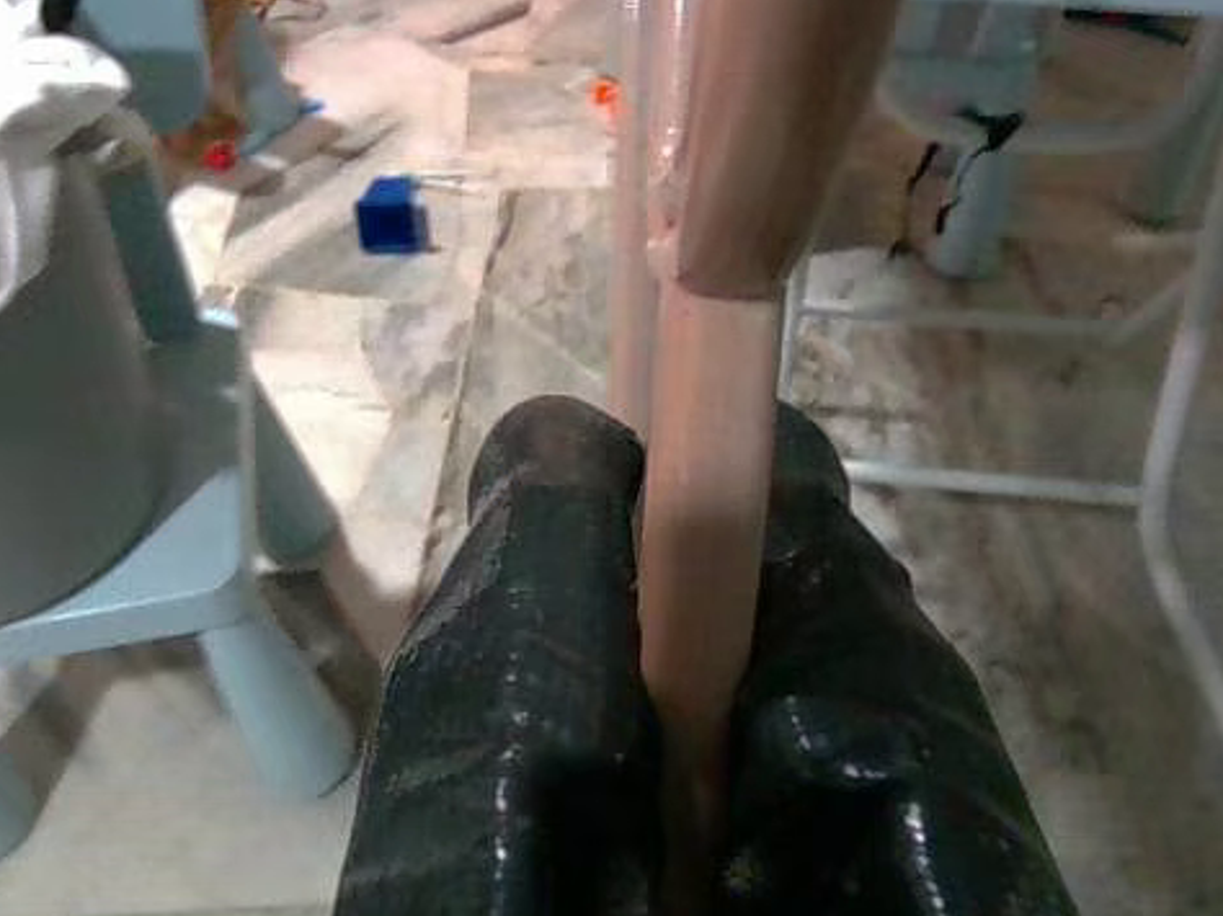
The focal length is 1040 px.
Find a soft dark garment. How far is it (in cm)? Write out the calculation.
Location: (517, 692)
Endpoints: (385, 699), (654, 750)
Span in the image = sqrt((654 - 385)**2 + (750 - 699)**2) = 274 px
Physical span ~ 1.6 cm
Distance from the camera = focal length * physical span / span in the image = 1040 * 1.6 / 274 = 6.1 cm
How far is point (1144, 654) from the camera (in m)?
0.928
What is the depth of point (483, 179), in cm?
141.1
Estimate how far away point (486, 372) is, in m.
1.167
